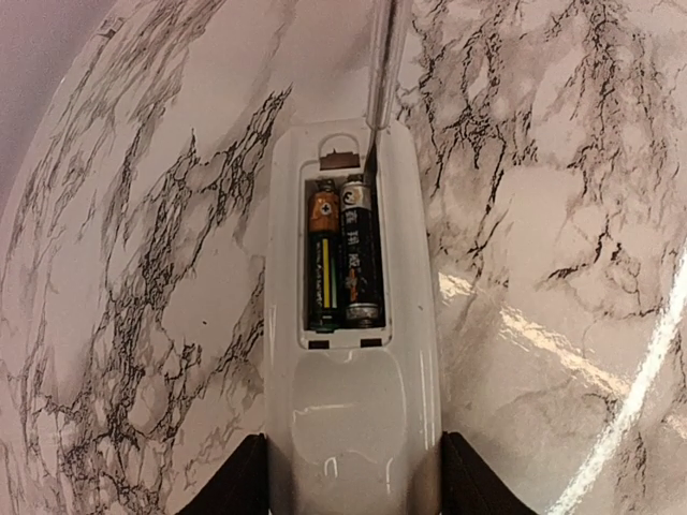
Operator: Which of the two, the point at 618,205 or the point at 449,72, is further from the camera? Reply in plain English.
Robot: The point at 449,72 is further.
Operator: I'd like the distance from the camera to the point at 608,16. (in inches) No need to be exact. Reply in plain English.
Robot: Roughly 4 in.
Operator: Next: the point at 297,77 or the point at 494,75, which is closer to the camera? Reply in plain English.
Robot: the point at 494,75
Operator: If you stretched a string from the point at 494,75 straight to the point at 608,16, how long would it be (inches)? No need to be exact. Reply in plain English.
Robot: That's roughly 3 in.
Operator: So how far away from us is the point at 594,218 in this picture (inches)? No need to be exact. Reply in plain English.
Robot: Somewhere near 4 in.
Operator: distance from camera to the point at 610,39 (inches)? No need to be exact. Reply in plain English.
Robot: The camera is 4 in from the point at 610,39.
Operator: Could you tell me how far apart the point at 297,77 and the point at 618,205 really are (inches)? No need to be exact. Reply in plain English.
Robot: 6 in or so.
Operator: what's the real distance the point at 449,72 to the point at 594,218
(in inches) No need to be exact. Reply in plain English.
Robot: Estimated: 3 in.
